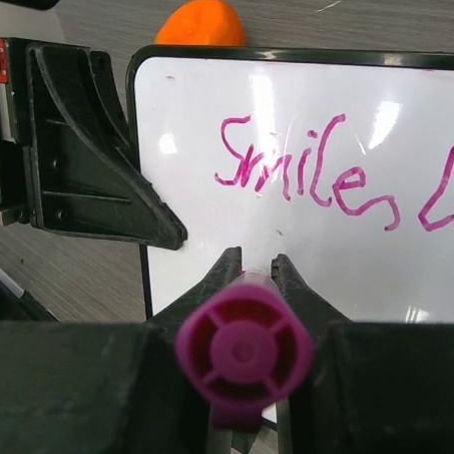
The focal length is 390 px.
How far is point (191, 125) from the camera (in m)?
0.192
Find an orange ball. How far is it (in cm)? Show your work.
Location: (204, 20)
Endpoints: (166, 21), (240, 21)
Size in pixels = 240 - 166 = 74 px
True size ≈ 6.9 cm
Distance from the camera = focal length * true size / size in pixels = 390 * 6.9 / 74 = 36.4 cm
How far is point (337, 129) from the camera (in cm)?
16.0
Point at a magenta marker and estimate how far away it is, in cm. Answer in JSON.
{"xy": [243, 346], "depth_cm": 5.4}
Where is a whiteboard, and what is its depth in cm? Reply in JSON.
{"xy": [418, 190], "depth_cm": 15.3}
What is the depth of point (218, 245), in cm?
20.8
